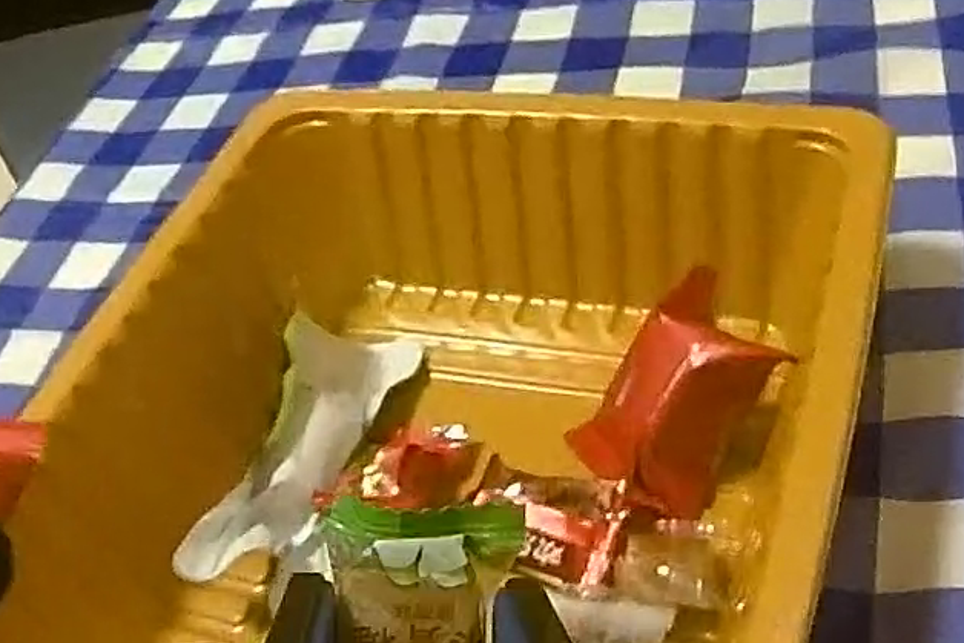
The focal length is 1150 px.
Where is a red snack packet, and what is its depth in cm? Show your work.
Pixel: (685, 385)
Endpoints: (626, 353), (737, 427)
Apparent size = √((737 - 626)² + (427 - 353)²) = 133 px
Real size ≈ 3.6 cm
Distance = focal length × real size / apparent size = 1150 × 3.6 / 133 = 31.1 cm
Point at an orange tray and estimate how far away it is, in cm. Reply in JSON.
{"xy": [513, 234], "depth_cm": 37.8}
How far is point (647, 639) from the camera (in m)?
0.26
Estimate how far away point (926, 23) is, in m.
0.44
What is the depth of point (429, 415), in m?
0.36
